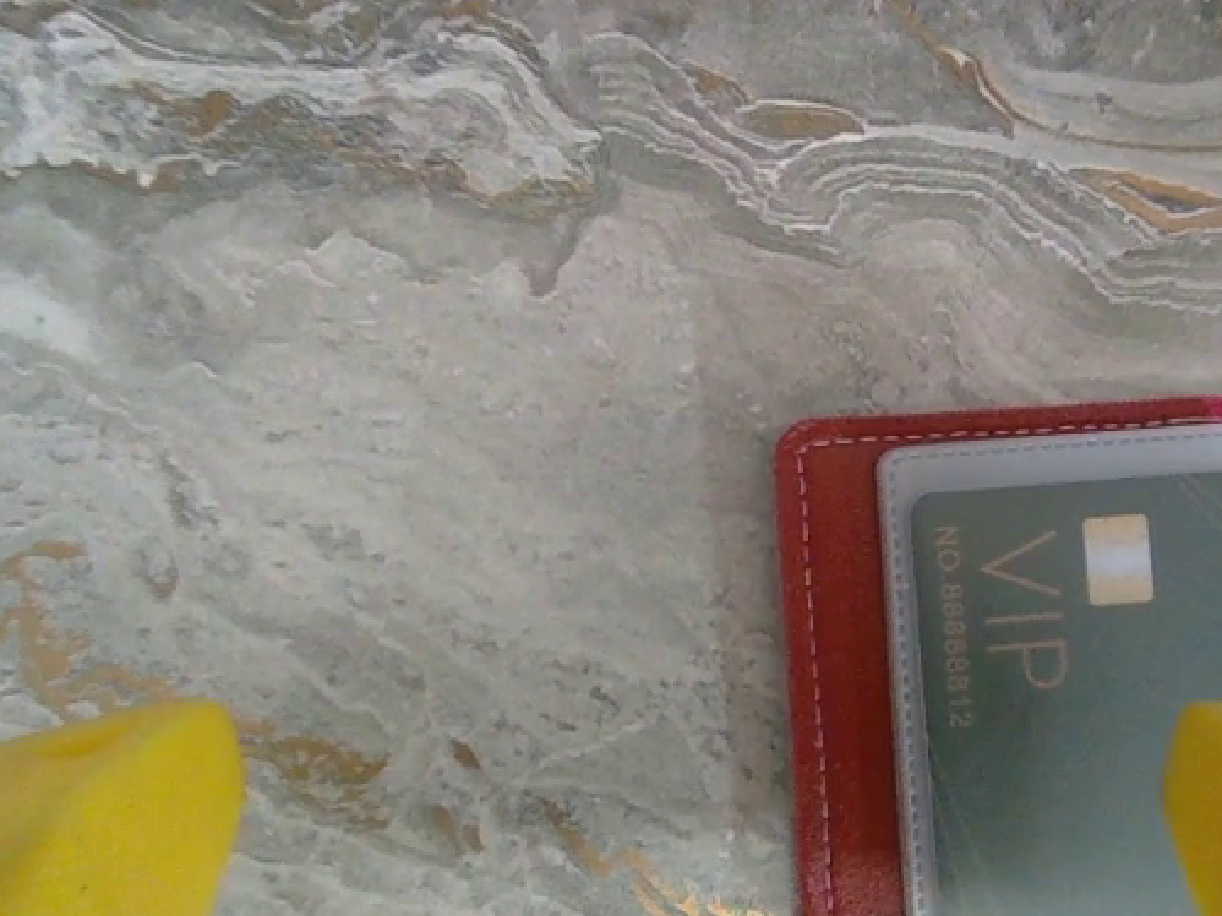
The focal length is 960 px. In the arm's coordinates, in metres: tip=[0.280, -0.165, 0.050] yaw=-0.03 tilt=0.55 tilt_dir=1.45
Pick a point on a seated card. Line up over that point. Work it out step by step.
Seated card: pixel (1093, 664)
Spot straight below the gripper: (687, 686)
Offset right in the image ≈ 0.050 m
Offset up in the image ≈ 0.004 m
Image right, in the arm's axes = (cos(yaw), sin(yaw)) = (cos(-0.03), sin(-0.03)) = (1.000, -0.030)
Image up, in the arm's axes = (-sin(yaw), cos(yaw)) = (0.030, 1.000)
Move = offset right · image right + offset up · image up = 0.050 · (1.000, -0.030) + 0.004 · (0.030, 1.000) = (0.050, 0.003) m
Goal = tip + move = (0.280, -0.165) + (0.050, 0.003) = (0.330, -0.162) m
Length of the move = √(0.050² + 0.003²) = 0.050 m
Lined up before the move (within 0.02 m)? 0.050 ≥ 0.02, so no
